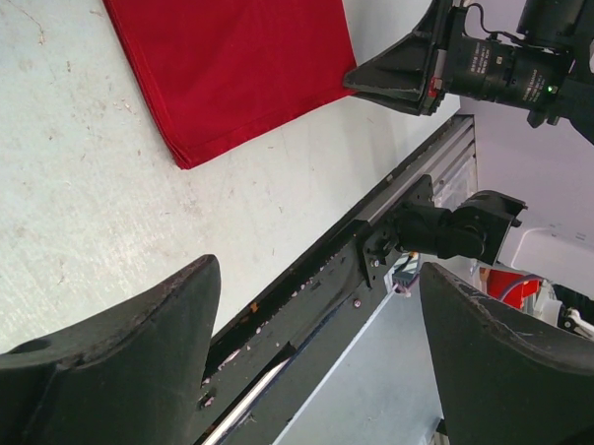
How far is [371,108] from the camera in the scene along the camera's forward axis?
494mm

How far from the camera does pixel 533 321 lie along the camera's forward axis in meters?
0.09

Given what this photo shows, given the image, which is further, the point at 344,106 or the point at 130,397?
the point at 344,106

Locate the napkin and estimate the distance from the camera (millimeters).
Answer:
(230, 60), 329 millimeters

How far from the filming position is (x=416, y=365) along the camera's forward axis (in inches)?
26.63

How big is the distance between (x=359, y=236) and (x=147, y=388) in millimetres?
422

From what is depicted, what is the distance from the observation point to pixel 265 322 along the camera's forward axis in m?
0.40

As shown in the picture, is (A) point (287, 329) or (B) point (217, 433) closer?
(B) point (217, 433)

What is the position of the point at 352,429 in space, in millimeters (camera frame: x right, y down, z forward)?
(72, 267, 541)

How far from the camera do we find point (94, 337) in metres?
0.08

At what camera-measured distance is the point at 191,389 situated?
0.12 metres

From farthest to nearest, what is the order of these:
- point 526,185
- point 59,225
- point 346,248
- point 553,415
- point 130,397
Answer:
point 526,185 → point 346,248 → point 59,225 → point 130,397 → point 553,415

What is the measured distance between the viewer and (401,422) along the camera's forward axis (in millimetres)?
657

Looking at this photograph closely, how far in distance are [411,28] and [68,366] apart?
58.2 cm

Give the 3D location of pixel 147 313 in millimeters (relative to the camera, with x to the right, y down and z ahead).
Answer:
(-33, 20, 97)

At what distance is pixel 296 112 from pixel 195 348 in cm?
30.3

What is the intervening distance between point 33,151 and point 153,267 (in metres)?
0.10

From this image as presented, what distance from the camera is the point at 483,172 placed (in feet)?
2.58
